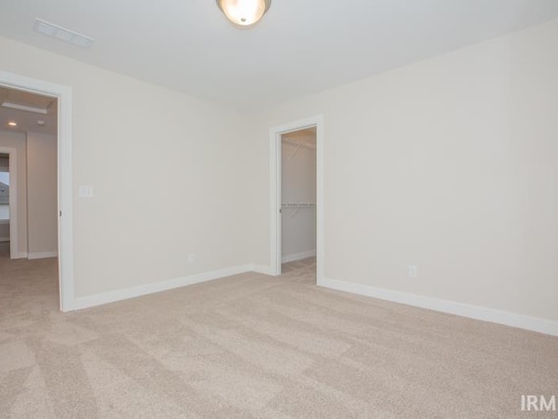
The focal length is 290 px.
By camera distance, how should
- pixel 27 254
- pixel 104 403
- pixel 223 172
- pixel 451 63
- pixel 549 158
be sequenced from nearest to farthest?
pixel 104 403 < pixel 549 158 < pixel 451 63 < pixel 223 172 < pixel 27 254

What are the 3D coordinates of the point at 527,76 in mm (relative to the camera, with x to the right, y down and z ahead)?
(2047, -1102, 2479)

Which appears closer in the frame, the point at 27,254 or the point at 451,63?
the point at 451,63

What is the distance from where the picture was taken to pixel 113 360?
189 centimetres

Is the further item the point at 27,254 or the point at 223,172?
the point at 27,254

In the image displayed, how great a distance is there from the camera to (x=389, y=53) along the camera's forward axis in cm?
282

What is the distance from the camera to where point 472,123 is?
8.94 ft

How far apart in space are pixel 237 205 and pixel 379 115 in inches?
93.2

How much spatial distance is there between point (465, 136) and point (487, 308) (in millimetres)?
1574

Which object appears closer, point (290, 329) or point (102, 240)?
point (290, 329)

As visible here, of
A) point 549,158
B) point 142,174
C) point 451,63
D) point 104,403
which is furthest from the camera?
point 142,174

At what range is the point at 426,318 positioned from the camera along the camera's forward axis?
2705 millimetres

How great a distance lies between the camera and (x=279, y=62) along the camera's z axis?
2.94m

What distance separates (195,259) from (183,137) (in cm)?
165

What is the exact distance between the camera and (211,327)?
2456 millimetres

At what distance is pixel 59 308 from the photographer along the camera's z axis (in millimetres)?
2815

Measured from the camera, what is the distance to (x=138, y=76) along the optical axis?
10.5 ft

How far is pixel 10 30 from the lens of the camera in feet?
7.61

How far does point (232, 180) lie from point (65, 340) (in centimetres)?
284

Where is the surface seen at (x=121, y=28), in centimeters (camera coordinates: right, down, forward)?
(-130, -149, 232)

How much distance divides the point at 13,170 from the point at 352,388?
7203mm

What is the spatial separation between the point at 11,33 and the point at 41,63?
0.29 meters

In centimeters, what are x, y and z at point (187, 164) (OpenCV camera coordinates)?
(-124, -60, 381)
